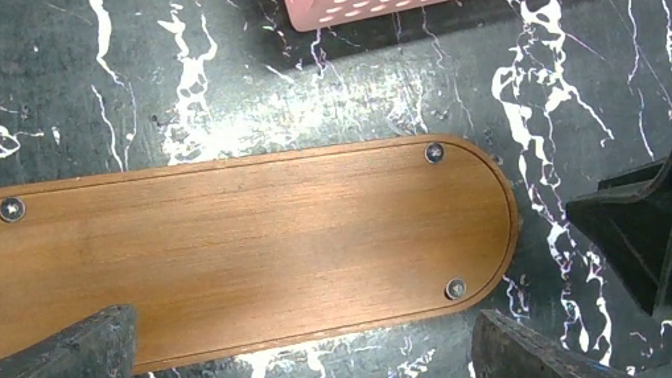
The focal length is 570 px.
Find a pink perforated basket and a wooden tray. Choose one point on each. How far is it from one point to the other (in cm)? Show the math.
Pink perforated basket: pixel (330, 0), depth ~ 26.0 cm
Wooden tray: pixel (264, 251), depth ~ 29.7 cm
Offset in the image plane ~ 11.9 cm
Depth offset = 29.7 - 26.0 = 3.7 cm
Total distance = sqrt(offset in the image plane**2 + depth offset**2) = sqrt(11.9**2 + 3.7**2) = 12.5 cm
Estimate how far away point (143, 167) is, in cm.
30.7
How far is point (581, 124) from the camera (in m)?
0.360
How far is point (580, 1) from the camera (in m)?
0.356
